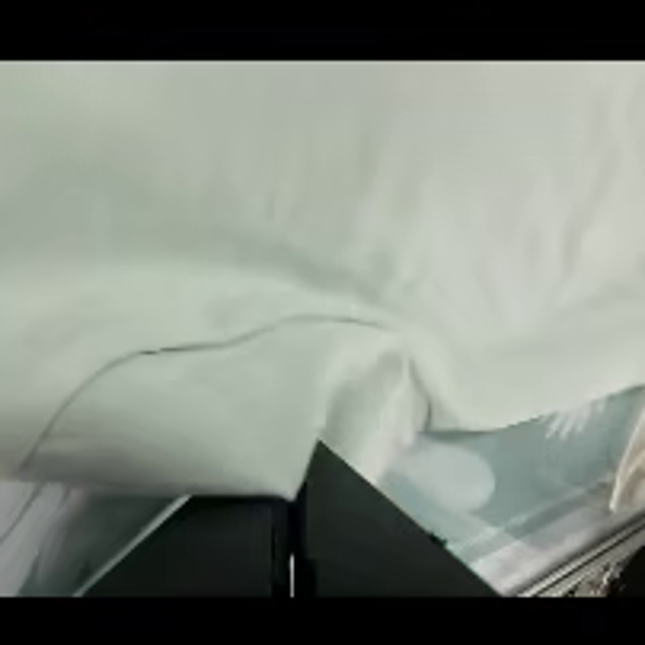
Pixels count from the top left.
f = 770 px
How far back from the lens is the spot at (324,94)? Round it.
21 cm or so.
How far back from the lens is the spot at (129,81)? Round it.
17 cm or so.
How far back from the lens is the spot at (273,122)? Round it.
20 cm or so.
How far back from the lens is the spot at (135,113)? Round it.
17 cm or so.
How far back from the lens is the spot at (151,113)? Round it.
17 cm or so.
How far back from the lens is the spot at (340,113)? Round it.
21 cm or so.
